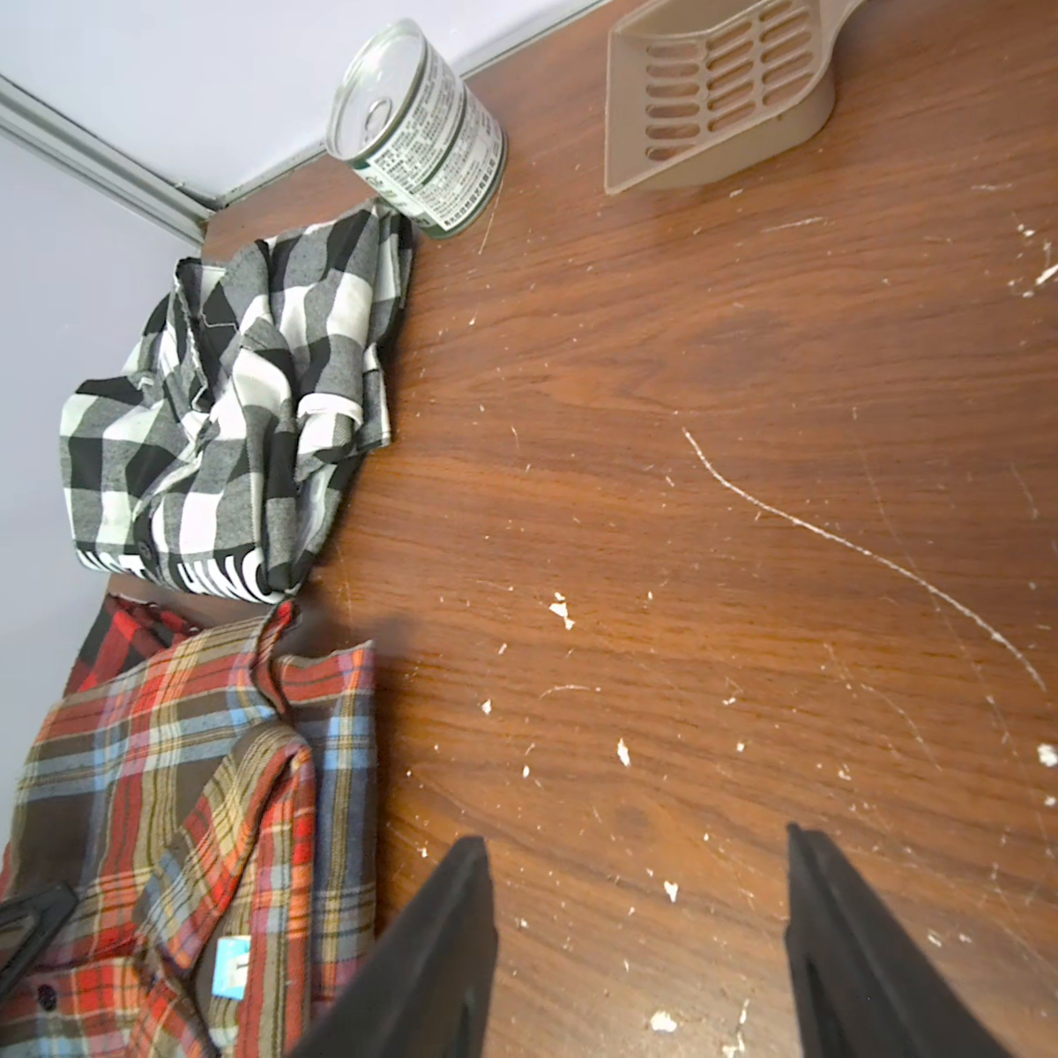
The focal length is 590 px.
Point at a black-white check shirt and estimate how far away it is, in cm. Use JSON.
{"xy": [220, 413], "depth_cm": 40.7}
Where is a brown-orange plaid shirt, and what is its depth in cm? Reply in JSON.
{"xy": [159, 778], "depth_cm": 32.0}
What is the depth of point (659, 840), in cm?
21.0
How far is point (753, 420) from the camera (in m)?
0.241
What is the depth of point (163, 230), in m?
0.620
